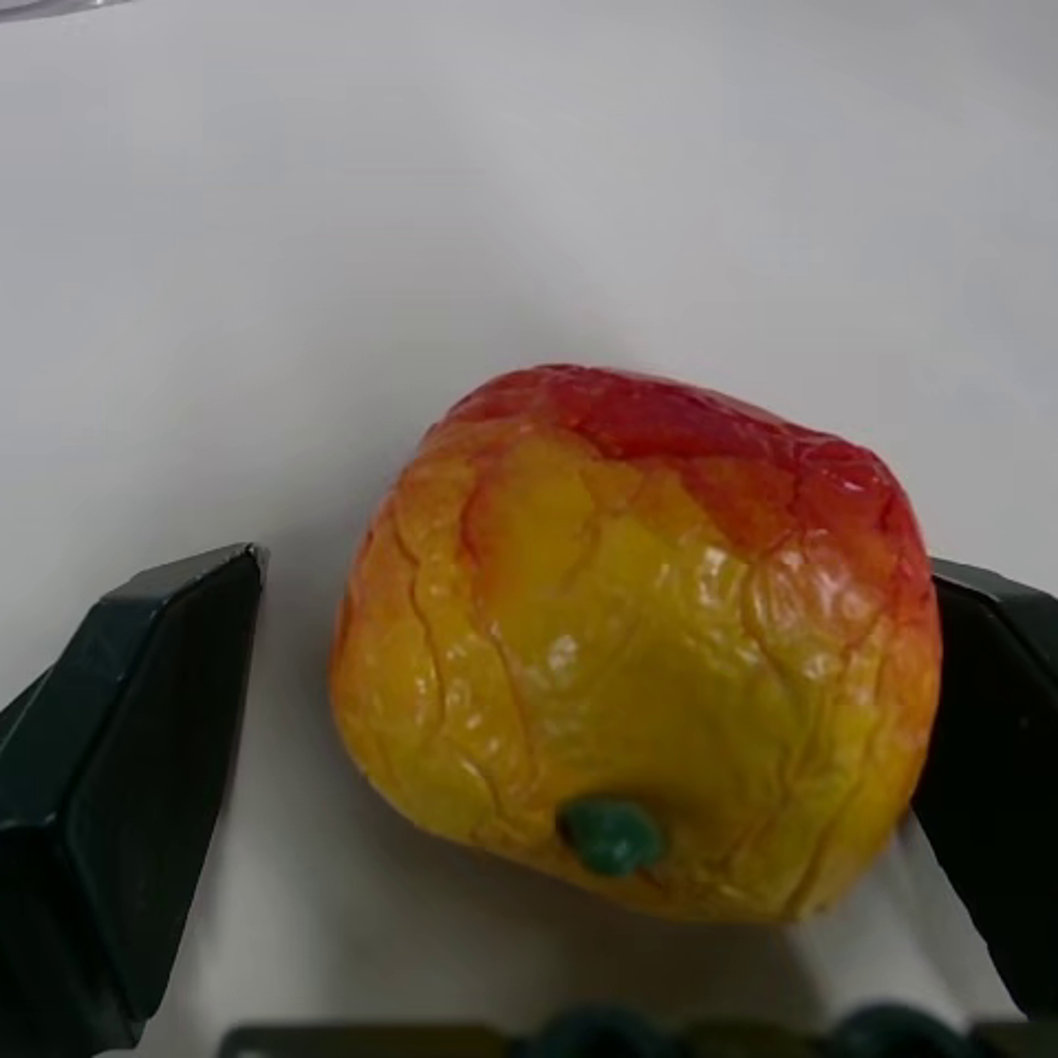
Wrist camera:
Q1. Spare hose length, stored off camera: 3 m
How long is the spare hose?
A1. 3 m

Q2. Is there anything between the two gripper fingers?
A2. Yes, a wrinkled red and yellow fruit-like object sits between them.

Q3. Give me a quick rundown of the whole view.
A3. A glossy, wrinkled fruit-like object, yellow with red on its upper side and a small green nub, is on a plain whitish surface. Dark gripper fingers come in from the left and right, with the right one close to the object. A bit of something clear or shiny shows at the top left corner.

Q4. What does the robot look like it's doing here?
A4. It seems to be grasping or releasing a fake-looking fruit on a pale surface.

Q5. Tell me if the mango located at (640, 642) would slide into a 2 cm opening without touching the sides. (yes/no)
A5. No

